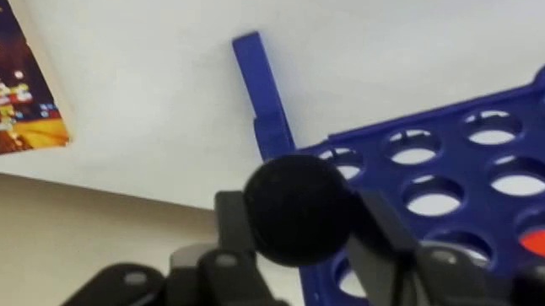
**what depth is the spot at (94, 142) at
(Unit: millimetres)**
351 millimetres

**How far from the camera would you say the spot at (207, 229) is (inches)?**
17.8 inches

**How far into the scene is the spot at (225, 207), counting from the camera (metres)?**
0.154 metres

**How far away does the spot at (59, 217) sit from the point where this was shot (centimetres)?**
41.2 centimetres

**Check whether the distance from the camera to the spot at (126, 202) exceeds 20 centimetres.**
yes

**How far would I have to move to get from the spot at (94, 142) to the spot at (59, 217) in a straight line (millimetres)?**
89 millimetres

